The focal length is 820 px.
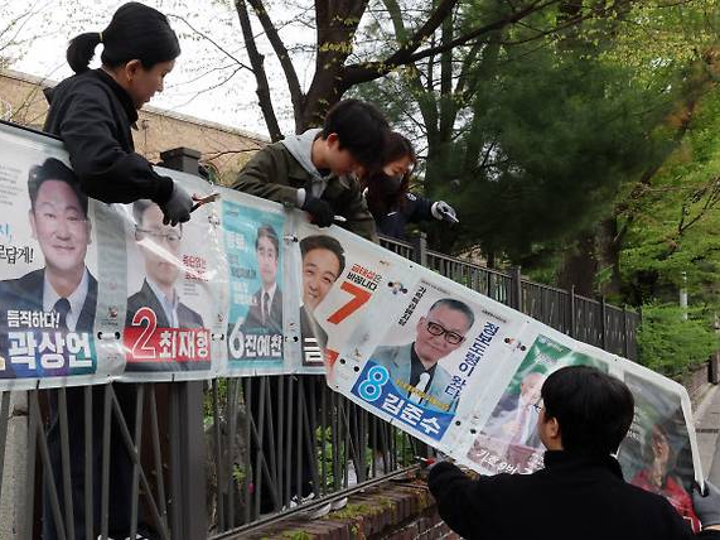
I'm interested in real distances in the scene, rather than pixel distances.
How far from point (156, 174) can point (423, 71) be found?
8221 mm

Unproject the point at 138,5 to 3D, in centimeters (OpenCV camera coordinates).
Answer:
(-69, -82, 254)

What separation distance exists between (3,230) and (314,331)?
1.63 meters

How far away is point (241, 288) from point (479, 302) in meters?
1.07

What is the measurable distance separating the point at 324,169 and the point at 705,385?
20629 mm

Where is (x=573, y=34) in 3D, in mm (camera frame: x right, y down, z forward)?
(2624, -2896, 10148)

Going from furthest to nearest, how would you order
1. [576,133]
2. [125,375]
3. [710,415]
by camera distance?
1. [710,415]
2. [576,133]
3. [125,375]

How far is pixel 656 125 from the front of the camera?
35.6 feet

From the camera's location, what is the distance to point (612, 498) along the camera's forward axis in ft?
6.65

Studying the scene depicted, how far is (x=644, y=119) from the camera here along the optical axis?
34.6ft

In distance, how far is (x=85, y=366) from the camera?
2.27 meters

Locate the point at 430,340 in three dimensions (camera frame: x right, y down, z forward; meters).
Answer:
(0.30, 0.30, 3.55)

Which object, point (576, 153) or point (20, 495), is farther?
point (576, 153)

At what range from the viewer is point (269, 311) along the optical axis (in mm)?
3225

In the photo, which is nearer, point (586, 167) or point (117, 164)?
point (117, 164)

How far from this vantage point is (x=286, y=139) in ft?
12.0

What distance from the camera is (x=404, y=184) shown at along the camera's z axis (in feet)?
13.8

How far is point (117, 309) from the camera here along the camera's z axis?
2.41 meters

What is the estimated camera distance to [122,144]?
2.48 meters

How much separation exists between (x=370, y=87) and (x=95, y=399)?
800 centimetres

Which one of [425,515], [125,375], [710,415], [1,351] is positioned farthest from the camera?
[710,415]

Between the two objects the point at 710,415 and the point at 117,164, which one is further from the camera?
the point at 710,415

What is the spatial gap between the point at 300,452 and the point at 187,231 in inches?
49.0
